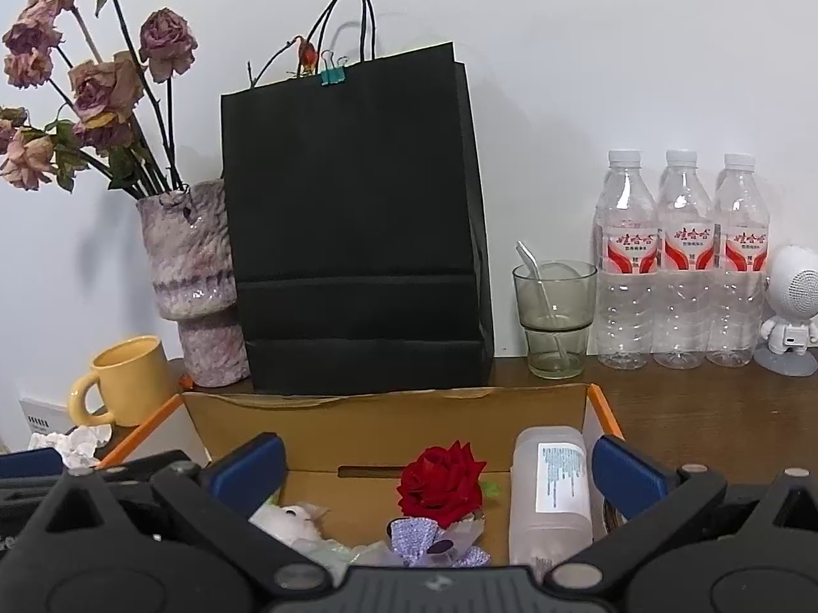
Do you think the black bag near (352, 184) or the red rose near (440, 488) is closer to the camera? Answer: Closer: the red rose
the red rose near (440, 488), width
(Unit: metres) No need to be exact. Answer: About 0.05 metres.
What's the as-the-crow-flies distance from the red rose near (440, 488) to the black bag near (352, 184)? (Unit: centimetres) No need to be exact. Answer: Estimated: 27 centimetres.
